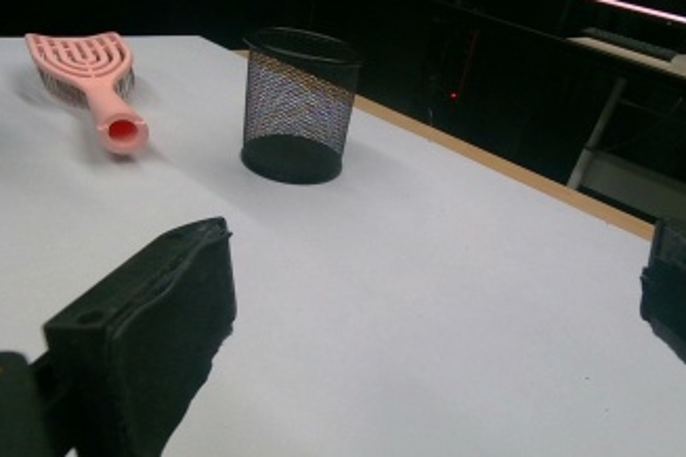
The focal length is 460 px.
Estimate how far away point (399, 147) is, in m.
0.467
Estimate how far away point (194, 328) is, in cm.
7.1
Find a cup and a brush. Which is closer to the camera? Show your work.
Cup: at (298, 101), depth ≈ 32.2 cm
Brush: at (87, 74), depth ≈ 36.4 cm
Compare the depths: 32.2 < 36.4
Closer to the camera: cup
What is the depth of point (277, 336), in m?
0.220
